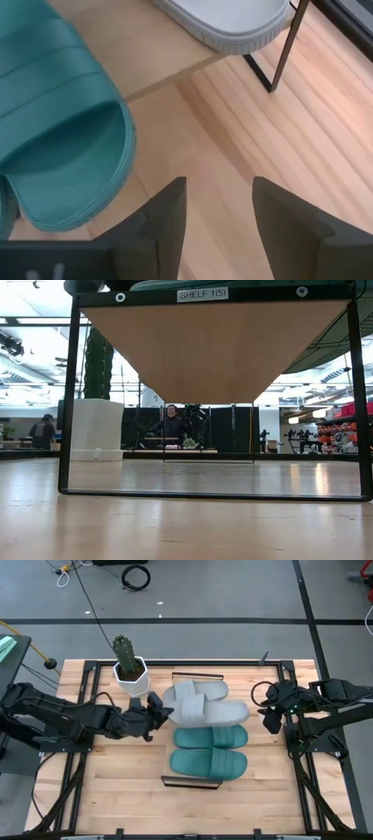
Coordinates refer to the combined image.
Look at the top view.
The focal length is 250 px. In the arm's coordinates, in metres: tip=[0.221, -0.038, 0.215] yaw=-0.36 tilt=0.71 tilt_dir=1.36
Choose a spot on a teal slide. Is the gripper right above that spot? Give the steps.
Teal slide: at (46, 116)
Going straight down, the gripper lands at: (229, 214)
Gap right in the picture ≈ -0.117 m
Gap up in the picture ≈ 0.051 m
Picture right, in the arm's axes = (cos(yaw), sin(yaw)) = (cos(-0.36), sin(-0.36)) = (0.936, -0.352)
Picture up, in the arm's axes = (-sin(yaw), cos(yaw)) = (0.352, 0.936)
Move = gap right × picture right + gap up × picture up = -0.117 × (0.936, -0.352) + 0.051 × (0.352, 0.936) = (-0.092, 0.089) m
New position = tip + move = (0.221, -0.038) + (-0.092, 0.089) = (0.129, 0.051) m
Length of the move = √((-0.092)² + 0.089²) = 0.128 m
Lined up (within 0.02 m)? 0.128 ≥ 0.02, so no
